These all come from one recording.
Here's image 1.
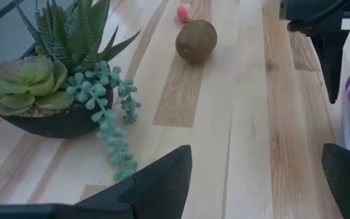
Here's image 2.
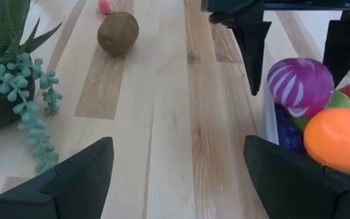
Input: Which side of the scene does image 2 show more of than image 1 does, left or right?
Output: right
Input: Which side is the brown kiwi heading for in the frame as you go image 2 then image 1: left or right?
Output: right
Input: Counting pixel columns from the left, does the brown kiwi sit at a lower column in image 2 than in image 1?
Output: yes
